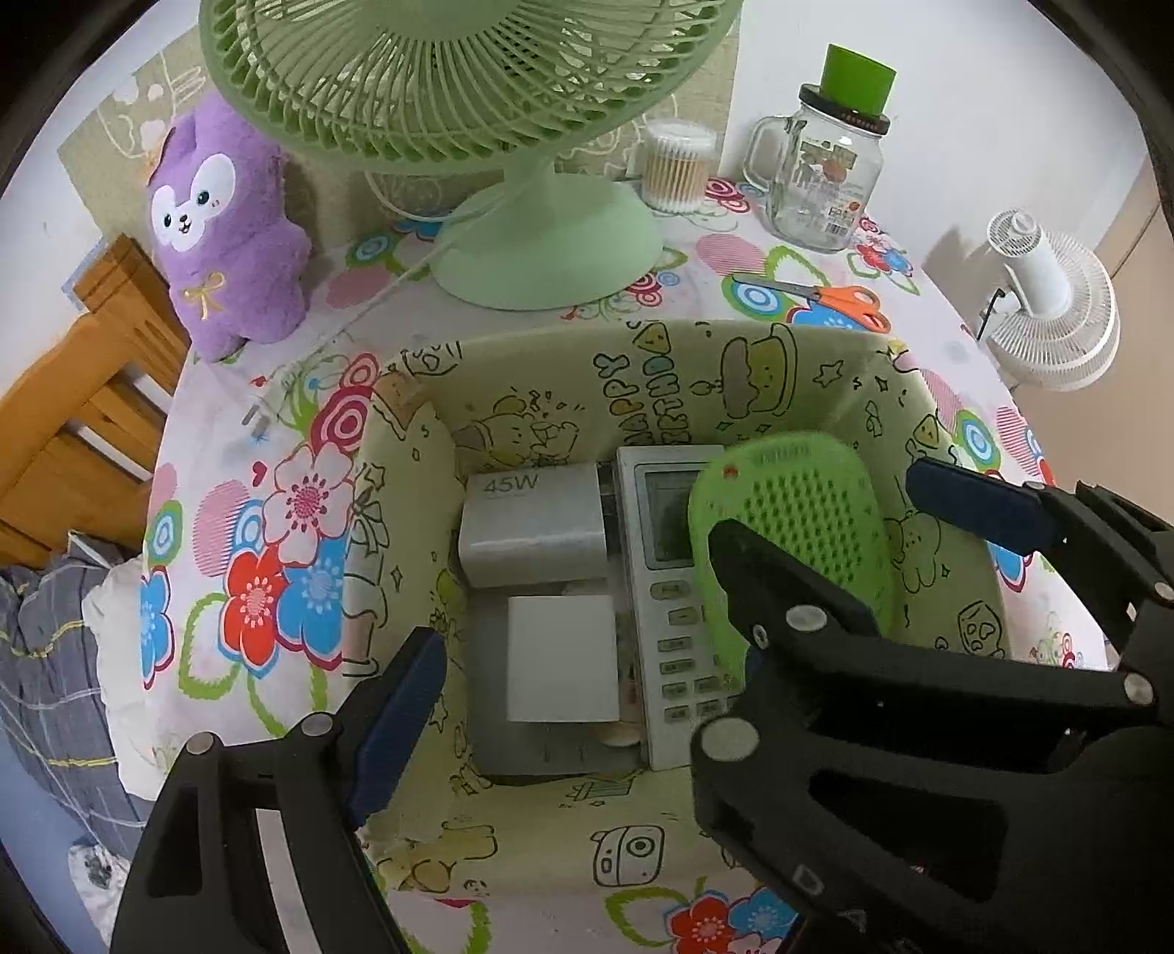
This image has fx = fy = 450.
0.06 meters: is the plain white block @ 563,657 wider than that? No.
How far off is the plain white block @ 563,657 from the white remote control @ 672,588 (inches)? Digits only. 1.8
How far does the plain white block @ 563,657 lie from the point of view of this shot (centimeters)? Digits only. 15.0
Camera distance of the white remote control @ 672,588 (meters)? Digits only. 0.155
